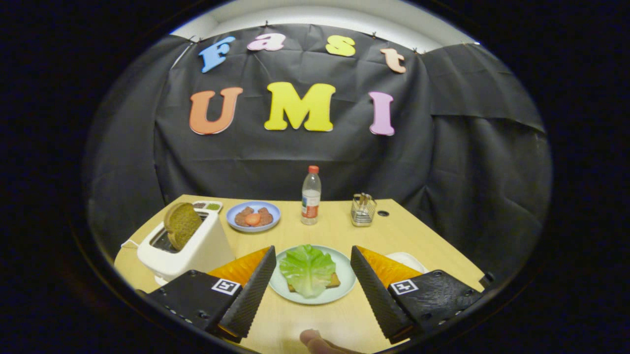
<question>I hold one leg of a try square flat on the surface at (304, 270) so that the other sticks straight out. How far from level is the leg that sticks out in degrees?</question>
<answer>87 degrees</answer>
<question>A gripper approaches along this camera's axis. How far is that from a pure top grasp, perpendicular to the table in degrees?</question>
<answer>73 degrees</answer>
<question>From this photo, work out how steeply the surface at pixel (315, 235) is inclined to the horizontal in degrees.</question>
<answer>0 degrees</answer>
